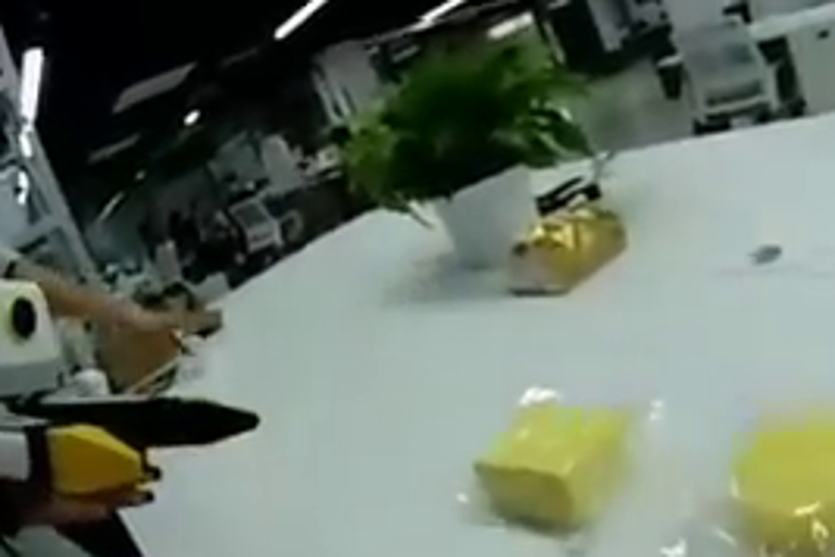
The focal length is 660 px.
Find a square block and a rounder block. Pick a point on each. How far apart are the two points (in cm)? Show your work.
Square block: at (555, 461), depth ~ 39.4 cm
Rounder block: at (802, 480), depth ~ 29.7 cm
Gap in the image plane ~ 11.8 cm
Depth gap = 39.4 - 29.7 = 9.7 cm
Distance = sqrt(gap in the image plane**2 + depth gap**2) = sqrt(11.8**2 + 9.7**2) = 15.3 cm
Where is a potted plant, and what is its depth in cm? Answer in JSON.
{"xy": [461, 132], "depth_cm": 88.4}
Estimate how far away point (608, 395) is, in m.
0.527
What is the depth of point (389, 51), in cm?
567.6
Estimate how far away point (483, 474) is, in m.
0.433
